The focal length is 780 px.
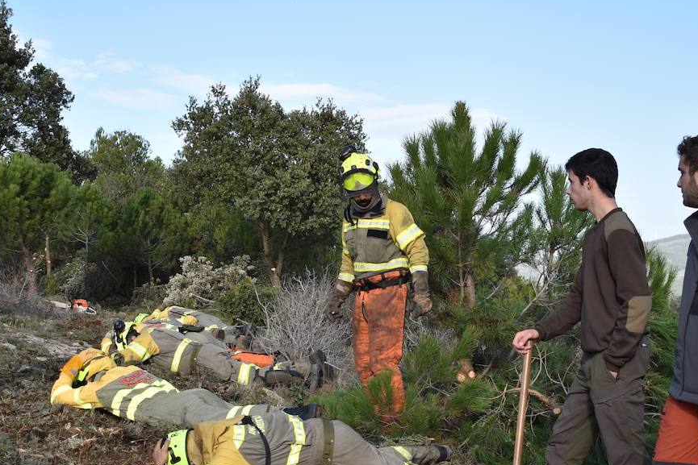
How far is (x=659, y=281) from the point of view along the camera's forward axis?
5363mm

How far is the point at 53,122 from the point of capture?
21.9 metres

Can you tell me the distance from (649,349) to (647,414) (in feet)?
7.13

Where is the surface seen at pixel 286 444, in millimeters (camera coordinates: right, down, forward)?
(-332, 1134, 4150)

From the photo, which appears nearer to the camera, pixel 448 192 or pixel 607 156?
pixel 607 156

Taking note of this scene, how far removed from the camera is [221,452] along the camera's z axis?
12.9ft

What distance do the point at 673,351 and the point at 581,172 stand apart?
2306mm

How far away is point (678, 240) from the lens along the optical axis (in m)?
22.1

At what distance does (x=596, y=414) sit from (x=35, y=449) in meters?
3.14

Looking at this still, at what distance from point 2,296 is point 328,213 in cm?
622

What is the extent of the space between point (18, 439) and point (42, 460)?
433 mm

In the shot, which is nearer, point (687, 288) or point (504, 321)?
point (687, 288)

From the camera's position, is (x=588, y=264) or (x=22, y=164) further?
(x=22, y=164)

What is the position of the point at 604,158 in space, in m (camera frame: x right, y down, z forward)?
(1.17, -0.34, 3.74)

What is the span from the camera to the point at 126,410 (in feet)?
17.2

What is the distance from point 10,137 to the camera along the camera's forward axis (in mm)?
20838

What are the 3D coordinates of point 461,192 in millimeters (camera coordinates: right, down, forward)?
(850, -304, 6077)

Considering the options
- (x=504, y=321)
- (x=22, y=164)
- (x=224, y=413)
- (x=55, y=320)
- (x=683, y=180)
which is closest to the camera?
(x=683, y=180)

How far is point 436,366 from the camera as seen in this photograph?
5.31 m

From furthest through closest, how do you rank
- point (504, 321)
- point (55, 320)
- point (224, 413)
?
point (55, 320) → point (504, 321) → point (224, 413)

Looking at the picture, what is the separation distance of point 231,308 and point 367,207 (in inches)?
197

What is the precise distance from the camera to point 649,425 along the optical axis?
5344 millimetres

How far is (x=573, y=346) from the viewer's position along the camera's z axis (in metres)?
5.91
